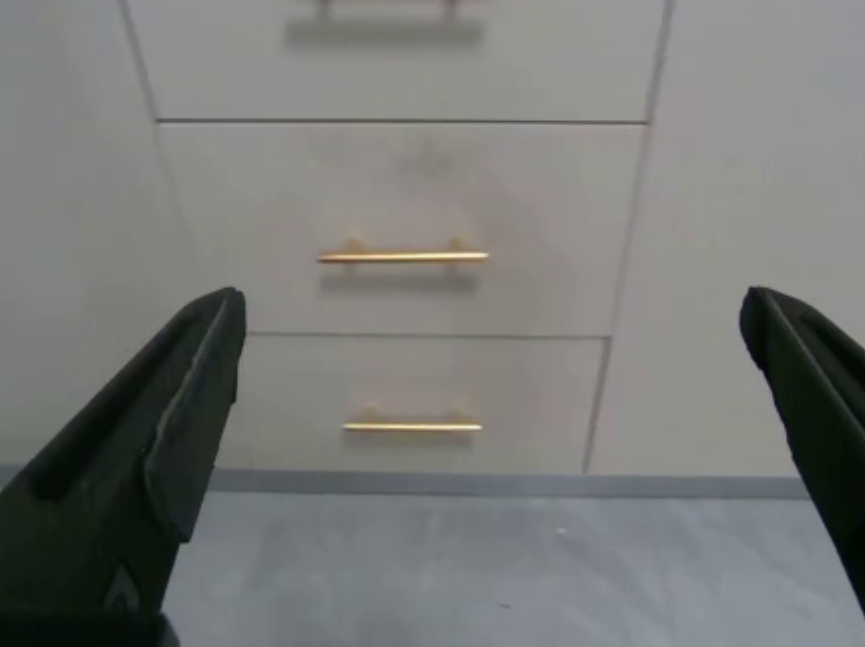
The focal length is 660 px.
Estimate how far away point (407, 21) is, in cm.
46.0
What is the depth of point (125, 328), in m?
0.648
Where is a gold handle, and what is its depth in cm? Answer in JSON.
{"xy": [357, 254], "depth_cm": 57.6}
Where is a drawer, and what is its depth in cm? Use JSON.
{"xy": [522, 51], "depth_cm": 46.9}
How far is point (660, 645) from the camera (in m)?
0.701
